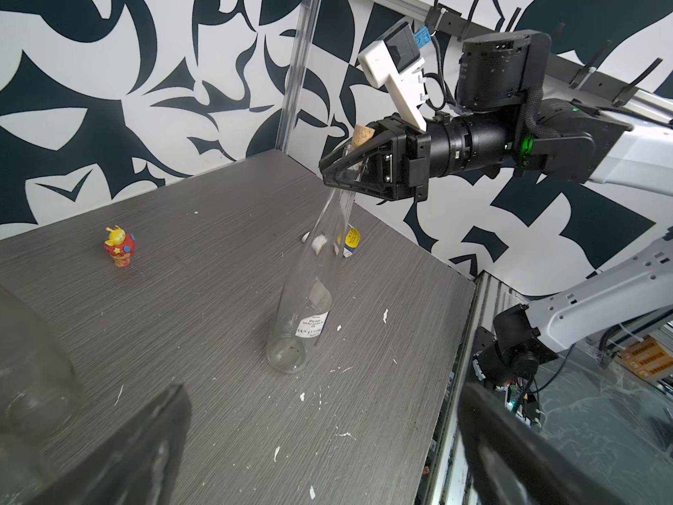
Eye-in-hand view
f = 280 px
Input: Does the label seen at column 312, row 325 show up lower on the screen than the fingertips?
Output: No.
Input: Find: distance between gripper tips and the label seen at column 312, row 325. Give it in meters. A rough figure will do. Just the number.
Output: 0.28
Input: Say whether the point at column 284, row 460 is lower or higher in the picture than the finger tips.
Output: Lower.
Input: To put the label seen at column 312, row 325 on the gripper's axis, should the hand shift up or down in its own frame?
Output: down
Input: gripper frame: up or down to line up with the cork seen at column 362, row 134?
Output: up
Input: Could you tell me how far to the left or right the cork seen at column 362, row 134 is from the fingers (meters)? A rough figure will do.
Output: right by 0.05
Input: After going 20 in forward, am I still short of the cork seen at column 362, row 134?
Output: No.
